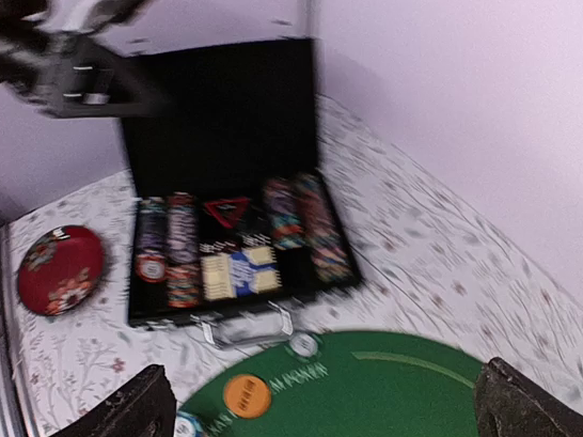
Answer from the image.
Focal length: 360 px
To be in line with the orange disc, the fingertips should slide 8.2 cm left.
Relative to the camera, the orange disc sits at a depth of 35.6 cm.
Going by the hand-eye camera, the hand must shift toward the orange disc down.
